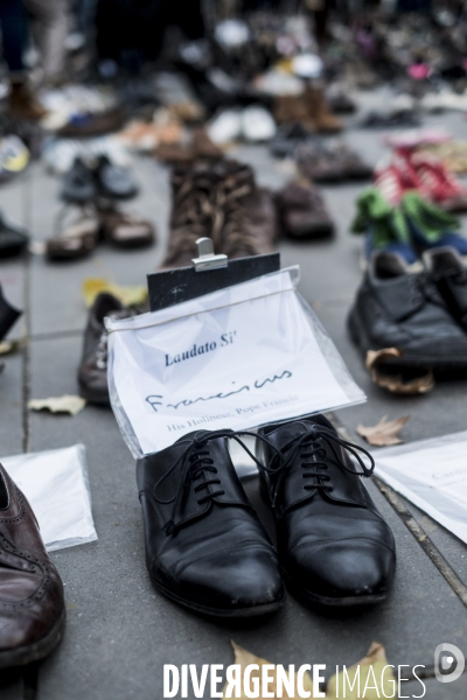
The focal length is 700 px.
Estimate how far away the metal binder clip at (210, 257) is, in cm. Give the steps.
Opposite edges: (192, 260), (227, 260)
Actual size ≈ 9.9 cm
Apparent size = 227 − 192 = 35 px
Depth = focal length × actual size / apparent size = 700 × 9.9 / 35 = 198.0 cm
